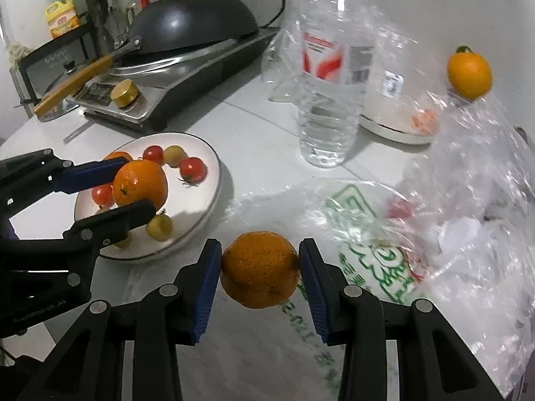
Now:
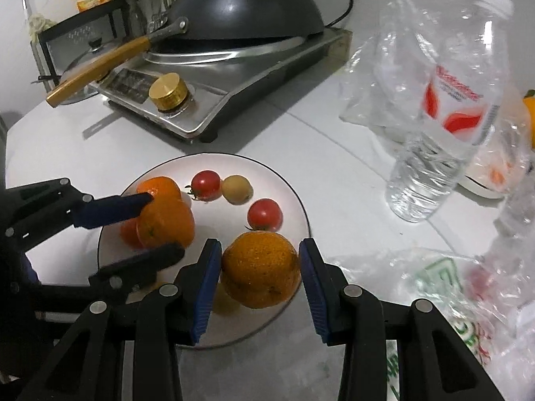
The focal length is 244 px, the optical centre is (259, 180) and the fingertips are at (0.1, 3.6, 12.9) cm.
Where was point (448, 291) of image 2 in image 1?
[362, 218]
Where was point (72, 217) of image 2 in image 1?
[53, 182]
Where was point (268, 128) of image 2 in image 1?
[206, 115]
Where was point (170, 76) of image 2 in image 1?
[125, 82]
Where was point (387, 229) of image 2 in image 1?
[300, 175]
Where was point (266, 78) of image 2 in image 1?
[201, 73]
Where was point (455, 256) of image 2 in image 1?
[360, 184]
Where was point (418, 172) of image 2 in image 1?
[313, 121]
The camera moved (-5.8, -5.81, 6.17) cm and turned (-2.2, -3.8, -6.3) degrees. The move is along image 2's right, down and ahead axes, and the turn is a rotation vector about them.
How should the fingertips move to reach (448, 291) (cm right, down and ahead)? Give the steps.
Match in image 1: (362, 218)
Lens distortion: too large to triangulate
Depth ≈ 14.7 cm
Right of the camera ≈ 16.4 cm
Down from the camera ≈ 9.7 cm
From the fingertips = (right, down, depth) − fingertips = (16.4, 9.7, 14.7) − (0.1, 3.6, 12.9) = (16.3, 6.1, 1.8) cm
Between the fingers? no
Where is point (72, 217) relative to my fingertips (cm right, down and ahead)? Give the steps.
Match in image 1: (53, 182)
Lens distortion: too large to triangulate
Depth ≈ 12.0 cm
Right of the camera ≈ -11.9 cm
Down from the camera ≈ 2.4 cm
From the fingertips = (right, down, depth) − fingertips = (-11.9, 2.4, 12.0) − (0.1, 3.6, 12.9) = (-12.0, -1.2, -0.9) cm
Between the fingers? no
